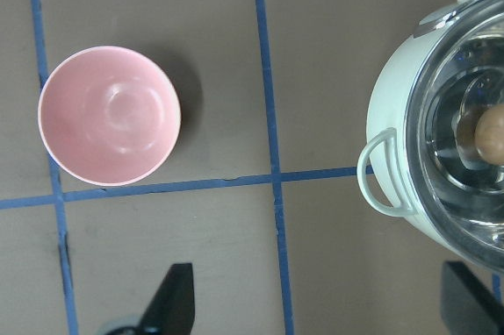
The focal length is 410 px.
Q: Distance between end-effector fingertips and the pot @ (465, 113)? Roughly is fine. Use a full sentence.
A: The gap between the jaw tips and the pot @ (465, 113) is about 12 inches.
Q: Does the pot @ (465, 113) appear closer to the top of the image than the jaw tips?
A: Yes.
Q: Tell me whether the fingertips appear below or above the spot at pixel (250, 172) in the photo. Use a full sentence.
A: The fingertips appear below the spot at pixel (250, 172) in the photo.
